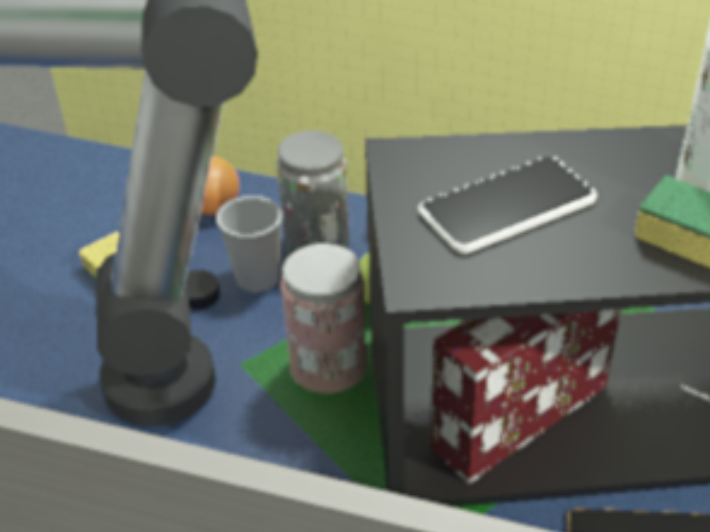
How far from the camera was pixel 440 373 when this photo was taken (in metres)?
1.006

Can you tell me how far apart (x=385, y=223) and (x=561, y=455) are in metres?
0.324

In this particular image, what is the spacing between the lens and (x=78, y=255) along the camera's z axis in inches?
53.81

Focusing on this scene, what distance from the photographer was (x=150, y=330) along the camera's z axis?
1.069 metres

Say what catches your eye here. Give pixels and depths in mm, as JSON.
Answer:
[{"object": "cup", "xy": [252, 252], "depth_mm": 1255}, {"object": "phone", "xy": [505, 204], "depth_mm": 960}, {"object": "sponge", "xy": [694, 223], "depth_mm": 890}, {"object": "jar", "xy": [312, 192], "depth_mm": 1259}]

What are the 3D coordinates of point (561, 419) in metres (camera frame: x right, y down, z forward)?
(0.221, 0.164, 1.117)

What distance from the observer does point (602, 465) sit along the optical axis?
3.505 feet

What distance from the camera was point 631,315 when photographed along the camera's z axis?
1.234 metres

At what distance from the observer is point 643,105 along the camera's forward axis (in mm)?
1554

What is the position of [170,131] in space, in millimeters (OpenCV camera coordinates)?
(-157, -114, 948)

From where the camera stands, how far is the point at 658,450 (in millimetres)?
1080

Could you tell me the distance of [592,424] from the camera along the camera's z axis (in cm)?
111.0
